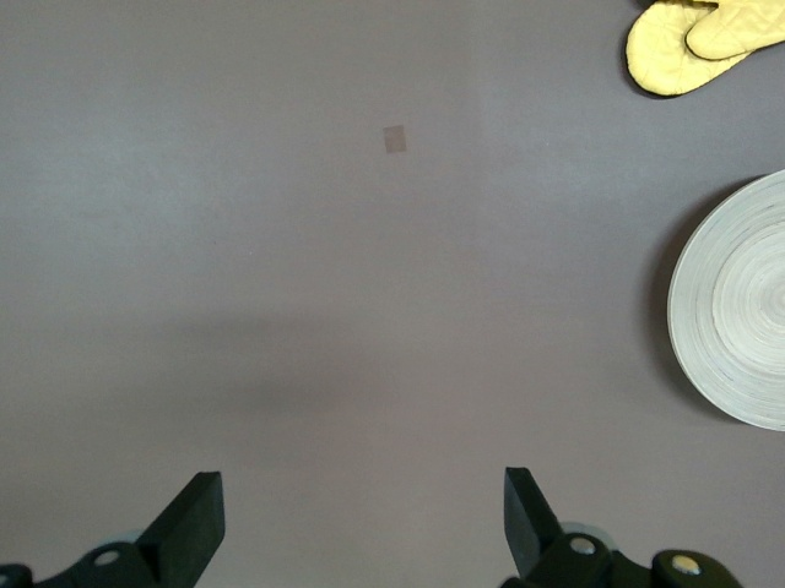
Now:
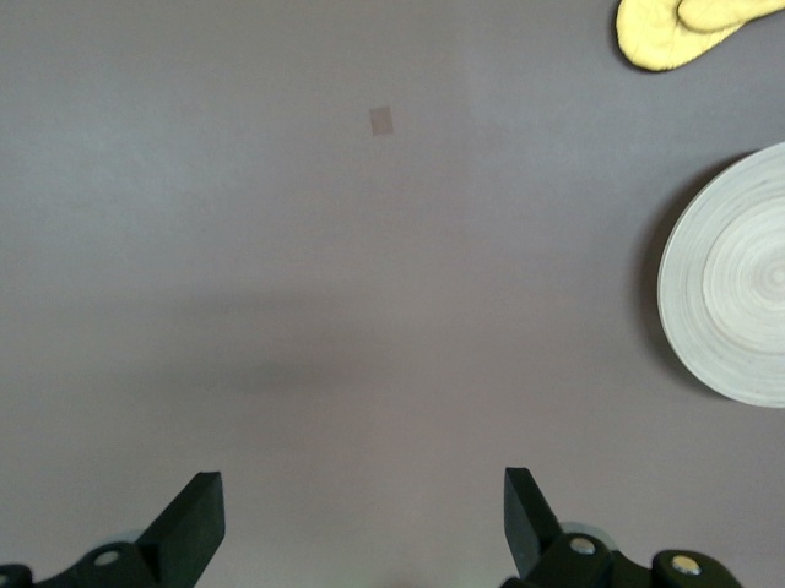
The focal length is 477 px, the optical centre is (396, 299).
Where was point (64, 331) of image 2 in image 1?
[69, 341]
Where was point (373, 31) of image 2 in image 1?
[389, 52]
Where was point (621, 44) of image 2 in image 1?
[631, 70]
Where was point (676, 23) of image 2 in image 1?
[684, 52]
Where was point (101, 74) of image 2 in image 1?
[120, 87]
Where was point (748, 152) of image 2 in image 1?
[756, 176]
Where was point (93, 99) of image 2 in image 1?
[111, 112]
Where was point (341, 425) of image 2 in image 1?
[347, 443]
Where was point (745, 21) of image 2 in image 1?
[751, 50]
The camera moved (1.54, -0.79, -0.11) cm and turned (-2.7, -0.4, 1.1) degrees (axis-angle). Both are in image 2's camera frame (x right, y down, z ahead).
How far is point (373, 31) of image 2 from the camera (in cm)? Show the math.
In image 1: (389, 52)
Lens distortion: small
Without the rotation = (389, 52) rotated by (2.7, 0.4, -1.1) degrees = (387, 23)
Disparity in x = 387 - 373 = 14 px
Pixels from centre = 387 - 396 = -9 px
Depth = (focal length × move right - pixels from centre × move ahead) / disparity = (477 × 1.54 - (-9) × (-0.11)) / 14 = (734.58 - 0.99) / 14 = 733.59 / 14 = 52.4 cm
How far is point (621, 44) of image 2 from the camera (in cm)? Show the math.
In image 1: (631, 70)
Lens distortion: small
Without the rotation = (631, 70) rotated by (2.7, 0.4, -1.1) degrees = (636, 36)
Disparity in x = 636 - 621 = 15 px
Pixels from centre = 636 - 396 = 240 px
Depth = (focal length × move right - pixels from centre × move ahead) / disparity = (477 × 1.54 - 240 × (-0.11)) / 15 = (734.58 - (-26.4)) / 15 = 760.98 / 15 = 50.7 cm
